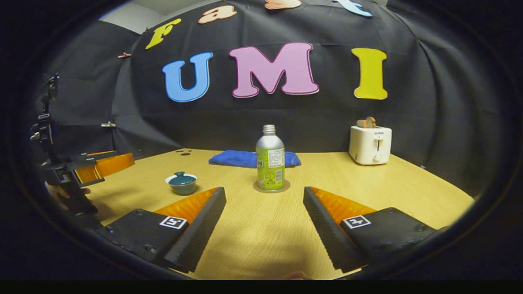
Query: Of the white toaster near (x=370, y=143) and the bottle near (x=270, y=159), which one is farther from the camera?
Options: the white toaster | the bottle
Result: the white toaster
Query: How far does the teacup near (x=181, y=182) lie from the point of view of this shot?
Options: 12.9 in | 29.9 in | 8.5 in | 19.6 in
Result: 12.9 in
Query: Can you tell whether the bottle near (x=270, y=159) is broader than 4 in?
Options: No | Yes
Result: No
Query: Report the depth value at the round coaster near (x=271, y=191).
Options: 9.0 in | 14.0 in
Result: 14.0 in
